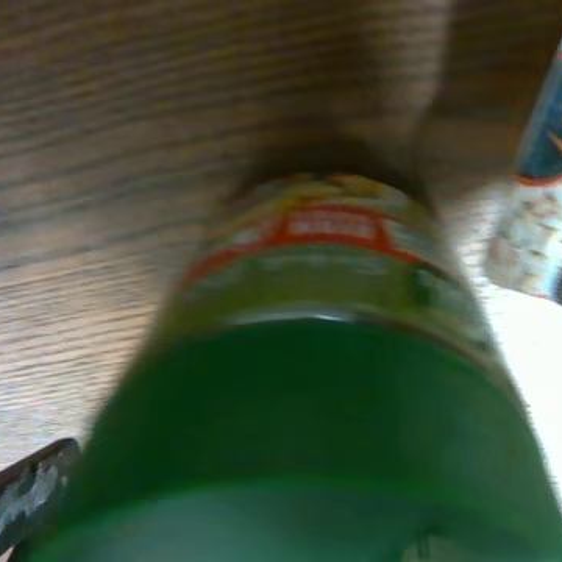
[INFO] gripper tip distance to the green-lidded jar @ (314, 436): 5.4 centimetres.
